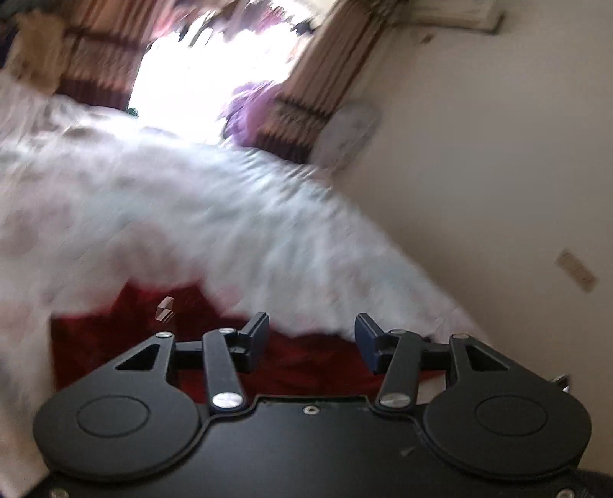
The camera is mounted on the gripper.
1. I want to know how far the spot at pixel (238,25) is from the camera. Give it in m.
1.719m
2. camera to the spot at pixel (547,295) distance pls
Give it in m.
1.024m
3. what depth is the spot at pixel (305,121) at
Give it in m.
1.981m
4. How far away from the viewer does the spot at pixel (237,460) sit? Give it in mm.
43mm
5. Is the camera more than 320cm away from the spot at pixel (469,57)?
no
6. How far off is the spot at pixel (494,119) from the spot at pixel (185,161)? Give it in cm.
157.6cm
